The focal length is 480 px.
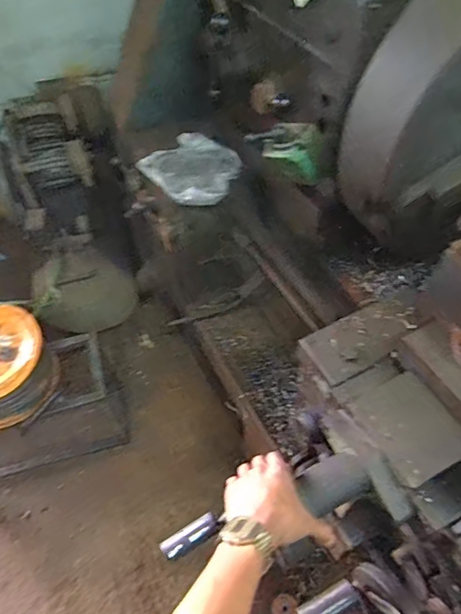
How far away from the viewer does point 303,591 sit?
1.26 metres

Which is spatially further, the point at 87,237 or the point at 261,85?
the point at 87,237

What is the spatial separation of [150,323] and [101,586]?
0.84 meters

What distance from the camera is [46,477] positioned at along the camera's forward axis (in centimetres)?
149.4

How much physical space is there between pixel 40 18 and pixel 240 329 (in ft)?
4.62

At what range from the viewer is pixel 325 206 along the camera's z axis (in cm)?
97.7

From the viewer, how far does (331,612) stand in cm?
67.7

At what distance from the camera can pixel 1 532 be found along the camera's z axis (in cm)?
138.8

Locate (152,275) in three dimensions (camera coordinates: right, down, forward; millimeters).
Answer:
(-250, -100, 1521)

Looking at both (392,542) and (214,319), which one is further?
(214,319)

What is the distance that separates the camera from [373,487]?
1.946 ft

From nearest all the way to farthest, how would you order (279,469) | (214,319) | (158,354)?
(279,469) → (214,319) → (158,354)

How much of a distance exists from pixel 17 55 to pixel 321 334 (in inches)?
68.75

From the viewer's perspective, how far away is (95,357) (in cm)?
136.0

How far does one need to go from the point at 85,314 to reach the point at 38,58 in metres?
1.06

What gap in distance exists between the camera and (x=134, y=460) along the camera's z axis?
1528 millimetres

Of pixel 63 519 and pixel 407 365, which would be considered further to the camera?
pixel 63 519

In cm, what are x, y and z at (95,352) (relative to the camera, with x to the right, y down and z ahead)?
(-38.6, 12.9, 136.7)

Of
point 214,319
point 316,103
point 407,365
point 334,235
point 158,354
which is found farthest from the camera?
point 158,354

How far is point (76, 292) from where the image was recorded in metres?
1.52

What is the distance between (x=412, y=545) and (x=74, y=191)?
119.3cm

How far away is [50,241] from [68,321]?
0.28m

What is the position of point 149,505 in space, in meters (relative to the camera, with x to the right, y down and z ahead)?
(-0.247, 0.602, 1.450)
